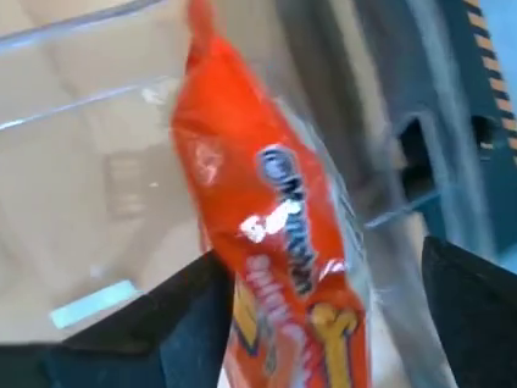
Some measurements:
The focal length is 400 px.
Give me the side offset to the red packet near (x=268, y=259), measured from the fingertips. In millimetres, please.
Left 14 millimetres
